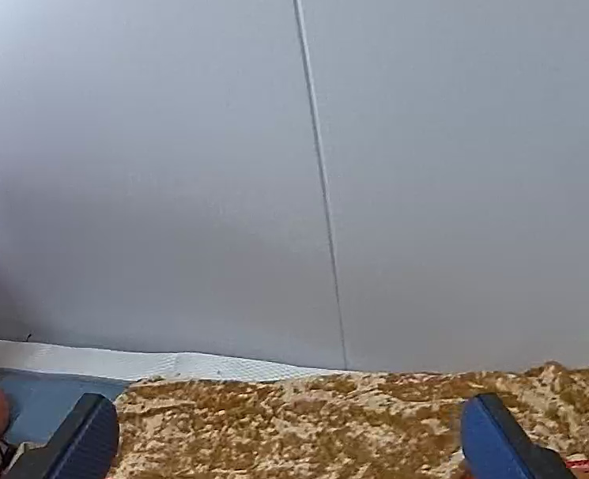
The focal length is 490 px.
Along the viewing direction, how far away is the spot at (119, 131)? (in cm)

Depth: 43.1 centimetres.

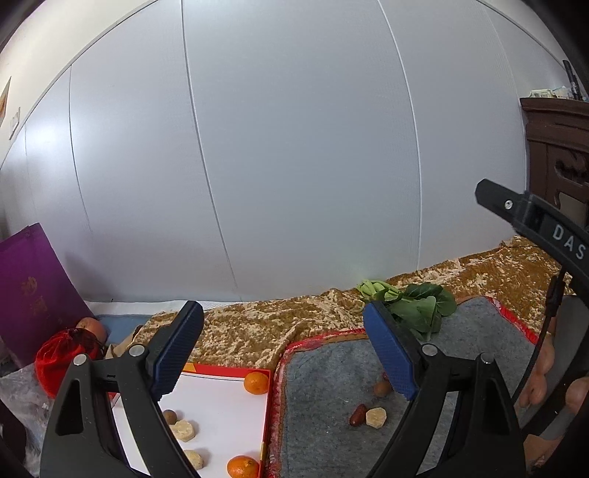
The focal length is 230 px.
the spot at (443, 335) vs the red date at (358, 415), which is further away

The spot at (443, 335) sits farther back.

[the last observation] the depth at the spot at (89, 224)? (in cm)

Around 43.9 centimetres.

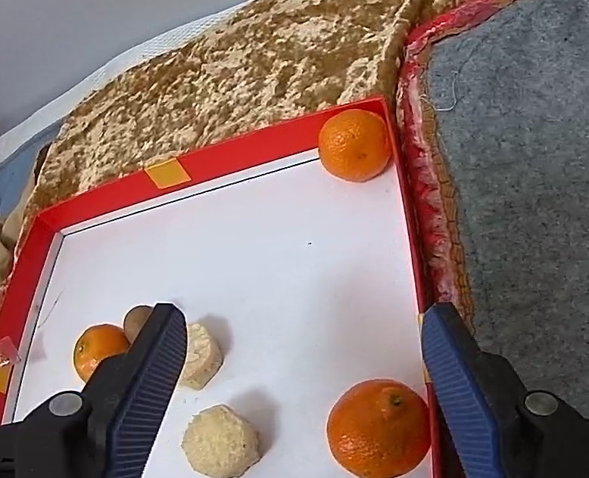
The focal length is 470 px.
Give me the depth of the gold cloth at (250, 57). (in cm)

Roughly 31.2 centimetres.

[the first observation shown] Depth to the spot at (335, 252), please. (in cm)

Somewhere near 42.0 centimetres.

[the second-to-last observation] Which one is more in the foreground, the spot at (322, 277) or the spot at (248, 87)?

Looks like the spot at (248, 87).

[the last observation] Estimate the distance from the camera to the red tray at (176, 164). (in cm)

Roughly 26.3 centimetres.

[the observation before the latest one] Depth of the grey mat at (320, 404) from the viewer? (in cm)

That's 23.7 centimetres.

